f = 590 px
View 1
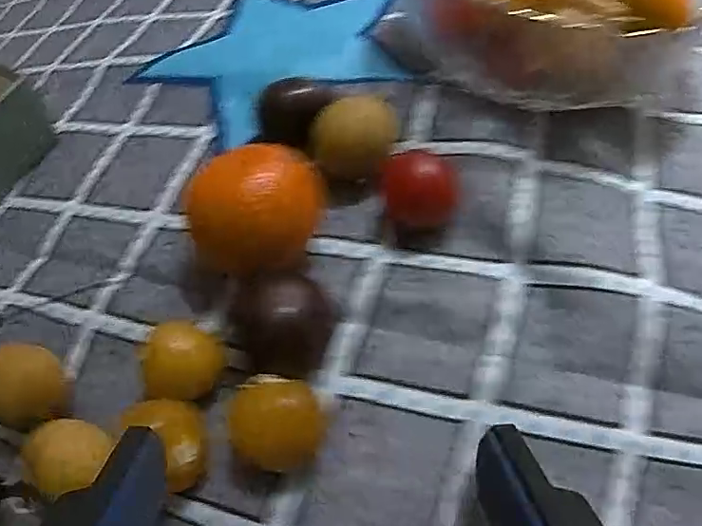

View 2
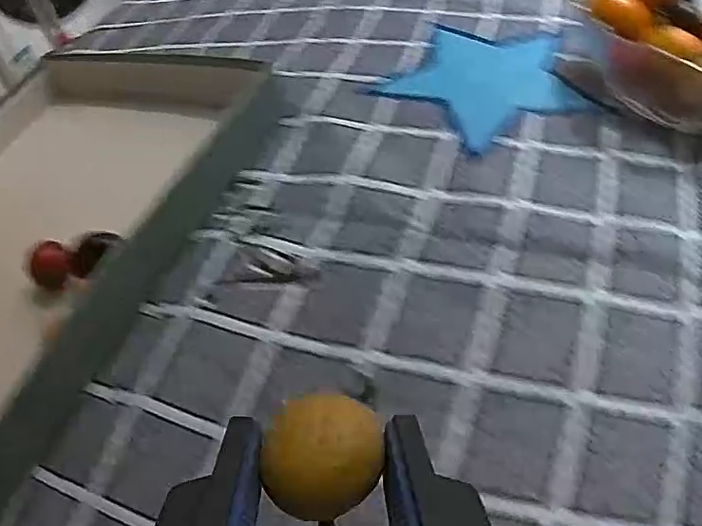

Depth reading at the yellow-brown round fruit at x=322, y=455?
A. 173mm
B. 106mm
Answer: B
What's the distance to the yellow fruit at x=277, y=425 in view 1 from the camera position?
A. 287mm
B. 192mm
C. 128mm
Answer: C
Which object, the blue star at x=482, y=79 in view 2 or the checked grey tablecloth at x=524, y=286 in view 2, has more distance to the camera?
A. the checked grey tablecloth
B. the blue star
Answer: B
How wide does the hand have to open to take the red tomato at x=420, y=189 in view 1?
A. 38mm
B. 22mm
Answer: B
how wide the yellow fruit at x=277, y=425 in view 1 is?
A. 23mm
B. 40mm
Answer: A
